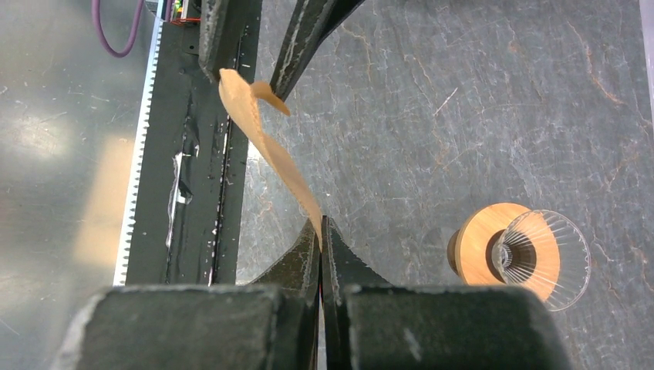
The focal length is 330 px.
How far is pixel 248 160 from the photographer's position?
0.494m

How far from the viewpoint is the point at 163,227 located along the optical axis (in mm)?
461

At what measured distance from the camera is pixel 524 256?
370mm

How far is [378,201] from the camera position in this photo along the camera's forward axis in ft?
1.666

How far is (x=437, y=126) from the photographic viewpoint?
0.539 m

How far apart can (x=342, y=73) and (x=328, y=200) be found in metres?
0.207

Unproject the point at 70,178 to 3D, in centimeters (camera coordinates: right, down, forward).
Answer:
(-35.4, -1.0, 45.6)

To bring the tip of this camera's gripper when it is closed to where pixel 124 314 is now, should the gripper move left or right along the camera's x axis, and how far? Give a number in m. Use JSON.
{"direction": "left", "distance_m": 0.018}

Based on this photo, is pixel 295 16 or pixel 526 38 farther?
pixel 526 38

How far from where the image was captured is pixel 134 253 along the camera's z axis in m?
0.450

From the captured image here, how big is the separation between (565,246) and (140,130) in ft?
1.812

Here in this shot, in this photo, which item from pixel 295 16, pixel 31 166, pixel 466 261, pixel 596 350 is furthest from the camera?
pixel 596 350

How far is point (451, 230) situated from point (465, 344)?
0.520 meters

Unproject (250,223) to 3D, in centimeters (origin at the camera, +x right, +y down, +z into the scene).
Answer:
(-10.9, 5.5, 48.0)

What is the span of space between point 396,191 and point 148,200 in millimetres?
362

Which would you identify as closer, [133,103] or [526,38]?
[133,103]

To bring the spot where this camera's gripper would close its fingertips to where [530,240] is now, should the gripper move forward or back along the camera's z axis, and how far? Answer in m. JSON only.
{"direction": "forward", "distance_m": 0.210}

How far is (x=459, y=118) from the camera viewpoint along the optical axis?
54.6cm

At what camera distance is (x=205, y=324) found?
1.26 inches

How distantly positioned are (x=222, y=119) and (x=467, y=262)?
1.262ft

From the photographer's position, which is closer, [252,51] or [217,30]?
[217,30]

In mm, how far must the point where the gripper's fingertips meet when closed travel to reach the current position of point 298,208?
346

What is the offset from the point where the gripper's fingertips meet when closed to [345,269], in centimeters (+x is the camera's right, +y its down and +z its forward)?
(0.7, 0.5, -6.1)

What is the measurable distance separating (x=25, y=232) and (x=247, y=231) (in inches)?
11.40

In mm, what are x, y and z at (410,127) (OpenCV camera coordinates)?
(136, -93, 533)

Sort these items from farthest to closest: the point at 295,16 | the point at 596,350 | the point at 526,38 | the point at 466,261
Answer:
the point at 526,38, the point at 596,350, the point at 466,261, the point at 295,16

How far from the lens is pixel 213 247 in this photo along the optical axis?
1.537ft
